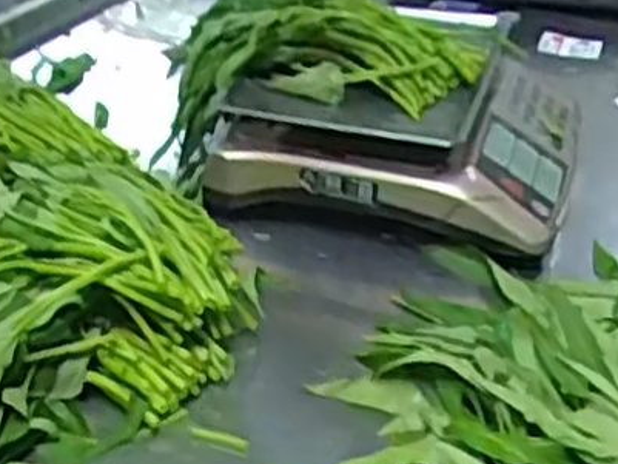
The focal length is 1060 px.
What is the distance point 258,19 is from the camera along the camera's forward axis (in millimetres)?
993

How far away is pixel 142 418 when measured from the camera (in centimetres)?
79.1

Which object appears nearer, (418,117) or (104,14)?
(418,117)

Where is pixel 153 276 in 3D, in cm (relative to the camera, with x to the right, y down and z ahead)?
(-11.6, 3.3, 78.8)

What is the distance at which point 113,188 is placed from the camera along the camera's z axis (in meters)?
0.86

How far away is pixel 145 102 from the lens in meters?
1.25

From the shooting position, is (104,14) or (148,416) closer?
(148,416)

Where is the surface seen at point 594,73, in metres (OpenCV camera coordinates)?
(0.363, -0.202, 1.348)

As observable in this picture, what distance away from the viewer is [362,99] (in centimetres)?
97.8

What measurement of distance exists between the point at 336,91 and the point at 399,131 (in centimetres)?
7.2

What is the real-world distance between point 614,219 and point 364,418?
588 millimetres

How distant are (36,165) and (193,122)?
18.4 centimetres

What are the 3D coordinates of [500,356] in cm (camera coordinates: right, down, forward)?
(14.9, 9.8, 82.6)

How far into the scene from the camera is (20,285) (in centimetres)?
78.2

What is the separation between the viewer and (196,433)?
778 millimetres

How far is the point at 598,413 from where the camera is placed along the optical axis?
72.7cm

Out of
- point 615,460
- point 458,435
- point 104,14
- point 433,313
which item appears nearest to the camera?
point 615,460

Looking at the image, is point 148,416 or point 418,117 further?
point 418,117

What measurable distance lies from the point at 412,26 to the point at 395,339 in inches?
12.80

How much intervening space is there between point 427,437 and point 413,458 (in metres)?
0.03

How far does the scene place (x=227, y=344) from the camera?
86.2 cm

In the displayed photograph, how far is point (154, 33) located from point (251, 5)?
0.34 meters

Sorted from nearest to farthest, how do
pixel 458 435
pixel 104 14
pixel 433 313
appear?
1. pixel 458 435
2. pixel 433 313
3. pixel 104 14
